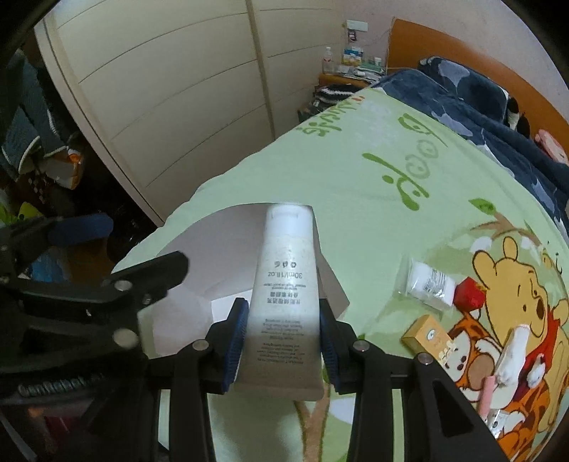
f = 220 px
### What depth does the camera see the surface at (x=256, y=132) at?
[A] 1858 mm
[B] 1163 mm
B

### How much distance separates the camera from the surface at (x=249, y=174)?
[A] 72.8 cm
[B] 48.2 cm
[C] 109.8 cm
B

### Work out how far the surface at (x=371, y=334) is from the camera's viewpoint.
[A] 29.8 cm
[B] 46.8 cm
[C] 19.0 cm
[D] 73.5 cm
A

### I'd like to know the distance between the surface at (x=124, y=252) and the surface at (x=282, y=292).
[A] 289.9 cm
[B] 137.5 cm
B

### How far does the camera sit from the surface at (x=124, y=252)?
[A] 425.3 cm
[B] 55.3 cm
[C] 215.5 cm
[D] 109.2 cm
D

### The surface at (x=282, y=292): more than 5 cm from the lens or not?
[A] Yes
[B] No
A

